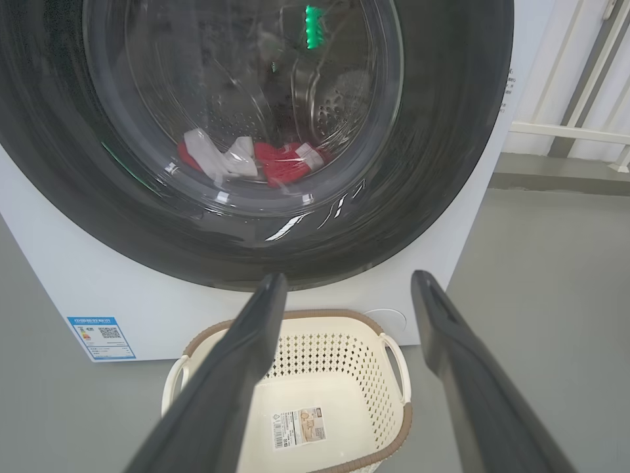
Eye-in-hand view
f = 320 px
Q1. Measure how far the spot at (617, 249) and the spot at (12, 337) are from each other. Measure in m. Roughly is fine. Just the number.
A1. 1.59

Q2. Tell me how far it is between the spot at (6, 199) and the spot at (73, 92). Measure in m. Roughly is fine. Just the number.
A2. 0.17

Q3. What depth would a depth sensor at the camera report for the spot at (617, 249)? Measure in m. Roughly is fine. Just the number.
A3. 0.92

Q4. Tell me the distance between the camera and the spot at (6, 199). Measure in m. Roughly is fine. Just the number.
A4. 0.38

Q5. i need the depth for the spot at (73, 92)
Measure in m. Roughly is fine. Just the number.
A5. 0.32

Q6. Tell me the distance between the camera and the spot at (18, 324). Measure in m. Roughly is fine. Just the number.
A6. 0.66

